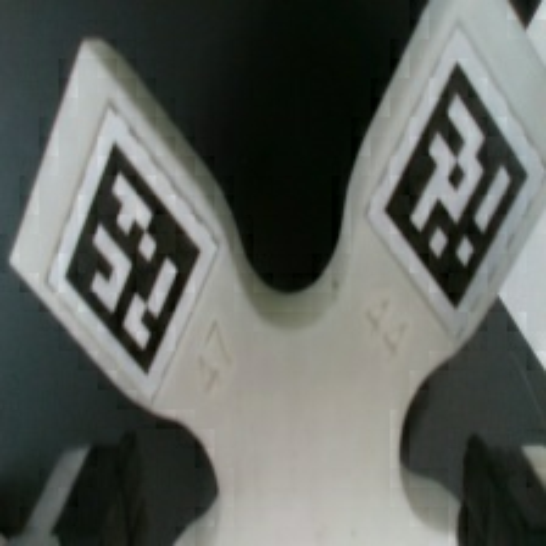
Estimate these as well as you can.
[INFO] camera depth of the spot at 308,279: 12.1 centimetres.
[INFO] the spot at 396,427/the spot at 313,184 farther from lens: The spot at 313,184.
[INFO] range offset the spot at 67,37 behind the spot at 327,291: 2.5 centimetres.
